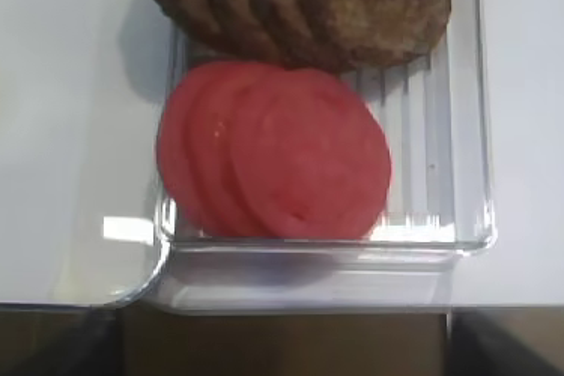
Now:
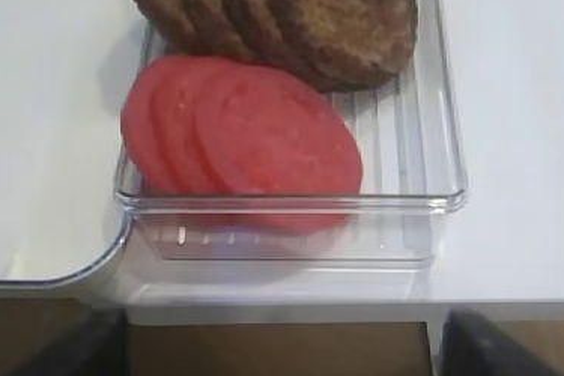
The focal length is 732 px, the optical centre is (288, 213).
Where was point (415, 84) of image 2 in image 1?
[447, 61]
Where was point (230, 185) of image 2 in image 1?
[266, 221]
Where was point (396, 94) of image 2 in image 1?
[426, 69]
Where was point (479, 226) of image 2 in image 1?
[502, 226]
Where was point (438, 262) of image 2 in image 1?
[461, 265]
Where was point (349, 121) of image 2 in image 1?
[378, 105]
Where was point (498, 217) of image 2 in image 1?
[521, 216]
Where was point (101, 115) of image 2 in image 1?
[128, 95]
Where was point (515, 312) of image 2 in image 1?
[530, 311]
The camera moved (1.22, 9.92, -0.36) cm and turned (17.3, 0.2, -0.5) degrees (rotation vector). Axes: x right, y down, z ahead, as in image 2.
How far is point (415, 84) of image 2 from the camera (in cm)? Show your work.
In image 1: (447, 61)
Lens distortion: small
With the camera's turn undone = (447, 61) rotated by (-17.3, -0.2, 0.5) degrees = (442, 286)
Shift in y = 286 − 84 = 202 px
Pixels from centre = 286 − 213 = 73 px
Depth = (focal length × move down − pixels from centre × move ahead) / shift = (732 × 9.92 − 73 × (-0.36)) / 202 = (7261.44 − (-26.28)) / 202 = 7287.72 / 202 = 36.1 cm
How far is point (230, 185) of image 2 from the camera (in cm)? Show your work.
In image 1: (266, 221)
Lens distortion: small
With the camera's turn undone = (266, 221) rotated by (-17.3, -0.2, 0.5) degrees = (261, 450)
Shift in y = 450 − 185 = 265 px
Pixels from centre = 450 − 213 = 237 px
Depth = (focal length × move down − pixels from centre × move ahead) / shift = (732 × 9.92 − 237 × (-0.36)) / 265 = (7261.44 − (-85.32)) / 265 = 7346.76 / 265 = 27.7 cm
